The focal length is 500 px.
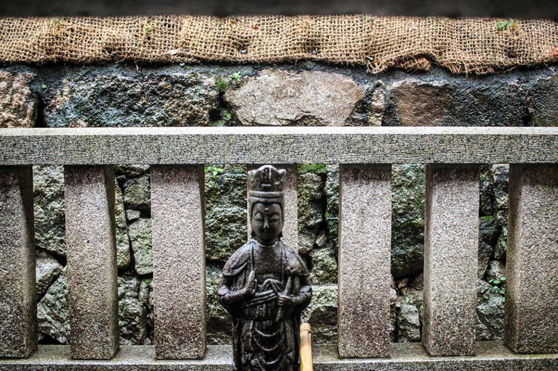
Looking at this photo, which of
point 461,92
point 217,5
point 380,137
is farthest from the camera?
point 461,92

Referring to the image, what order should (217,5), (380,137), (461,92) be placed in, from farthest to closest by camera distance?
(461,92) → (380,137) → (217,5)

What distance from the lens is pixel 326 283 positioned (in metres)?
2.79

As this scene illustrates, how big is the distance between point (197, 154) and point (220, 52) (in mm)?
846

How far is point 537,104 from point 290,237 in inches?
62.5

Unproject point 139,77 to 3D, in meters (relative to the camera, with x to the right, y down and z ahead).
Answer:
(-0.77, -0.60, 2.75)

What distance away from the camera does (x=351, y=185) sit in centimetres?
223

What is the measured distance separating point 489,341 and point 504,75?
143cm

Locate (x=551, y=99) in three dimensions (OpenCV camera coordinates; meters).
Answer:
(1.50, -0.47, 2.74)

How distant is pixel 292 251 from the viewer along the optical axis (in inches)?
82.0

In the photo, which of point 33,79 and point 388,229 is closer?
point 388,229

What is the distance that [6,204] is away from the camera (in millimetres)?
2273

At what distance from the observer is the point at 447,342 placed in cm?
231

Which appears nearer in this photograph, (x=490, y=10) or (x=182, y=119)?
(x=490, y=10)

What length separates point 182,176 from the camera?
223 cm

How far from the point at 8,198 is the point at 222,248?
3.55 ft

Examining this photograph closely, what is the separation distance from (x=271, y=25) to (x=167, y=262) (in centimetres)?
146

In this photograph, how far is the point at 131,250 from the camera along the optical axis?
2.79 m

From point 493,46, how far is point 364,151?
1.21 metres

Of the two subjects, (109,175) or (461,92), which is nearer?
(109,175)

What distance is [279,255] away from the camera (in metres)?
2.05

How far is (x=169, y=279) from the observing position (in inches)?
89.5

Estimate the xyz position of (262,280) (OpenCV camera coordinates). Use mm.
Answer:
(-66, 392, 2053)
